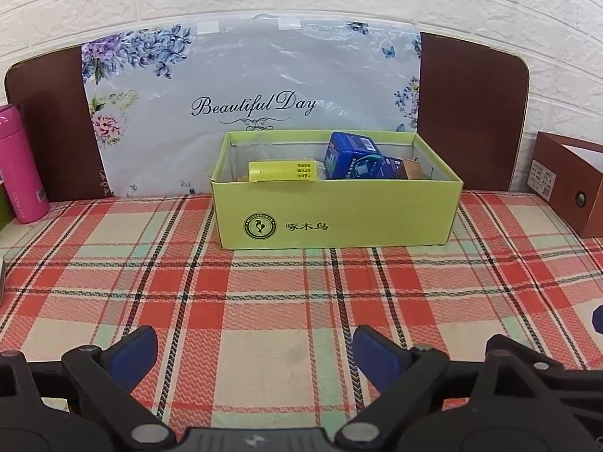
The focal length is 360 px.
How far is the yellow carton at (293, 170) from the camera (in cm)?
35.5
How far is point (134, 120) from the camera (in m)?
0.477
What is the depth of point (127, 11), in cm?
40.7
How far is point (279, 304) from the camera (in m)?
0.338
